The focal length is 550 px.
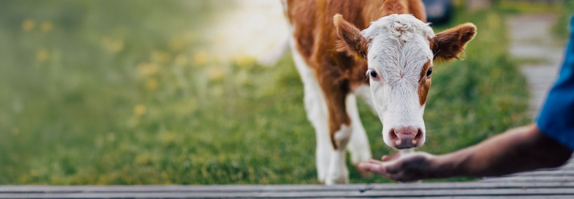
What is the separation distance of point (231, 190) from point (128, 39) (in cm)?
532

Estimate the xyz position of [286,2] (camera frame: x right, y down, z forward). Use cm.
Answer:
(0, -69, 393)

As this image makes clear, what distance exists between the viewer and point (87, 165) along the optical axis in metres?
4.80

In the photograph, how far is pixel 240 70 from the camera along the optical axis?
6762 mm

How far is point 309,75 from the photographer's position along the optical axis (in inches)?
157

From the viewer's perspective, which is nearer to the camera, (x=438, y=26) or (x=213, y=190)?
(x=213, y=190)

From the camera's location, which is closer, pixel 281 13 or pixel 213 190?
pixel 213 190

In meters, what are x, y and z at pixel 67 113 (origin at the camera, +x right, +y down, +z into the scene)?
(-2.42, 0.16, 6.08)

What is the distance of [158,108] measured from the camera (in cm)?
609

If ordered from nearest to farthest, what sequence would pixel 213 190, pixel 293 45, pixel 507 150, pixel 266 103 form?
pixel 507 150
pixel 213 190
pixel 293 45
pixel 266 103

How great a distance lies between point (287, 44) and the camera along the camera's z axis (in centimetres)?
524

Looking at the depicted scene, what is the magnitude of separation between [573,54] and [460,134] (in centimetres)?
300

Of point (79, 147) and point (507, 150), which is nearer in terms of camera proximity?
point (507, 150)

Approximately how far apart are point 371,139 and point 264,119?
1.18m

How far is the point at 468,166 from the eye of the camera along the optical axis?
88.2 inches

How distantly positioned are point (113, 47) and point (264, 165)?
396cm

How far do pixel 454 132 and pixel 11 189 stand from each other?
11.2 ft

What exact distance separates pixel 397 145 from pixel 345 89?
1.14 metres

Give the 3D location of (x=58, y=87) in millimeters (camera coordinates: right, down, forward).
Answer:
(-2747, -146, 6625)

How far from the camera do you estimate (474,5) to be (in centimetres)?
1034

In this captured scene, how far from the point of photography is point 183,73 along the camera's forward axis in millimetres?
6828

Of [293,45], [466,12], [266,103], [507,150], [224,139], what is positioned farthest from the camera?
[466,12]

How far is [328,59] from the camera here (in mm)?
3105
